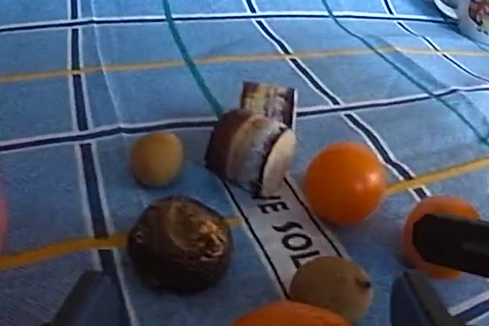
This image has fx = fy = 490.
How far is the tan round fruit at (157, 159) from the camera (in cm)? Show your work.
Actual span ≈ 2.5 cm
Opposite edges: (129, 162), (185, 158)
Span in pixels = √((185 - 129)² + (162 - 158)²) = 56 px
Distance from the camera = focal length × actual span / span in pixels = 490 × 2.5 / 56 = 21.9 cm
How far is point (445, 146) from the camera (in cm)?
27.7
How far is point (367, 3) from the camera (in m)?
0.475
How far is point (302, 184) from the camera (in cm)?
23.5
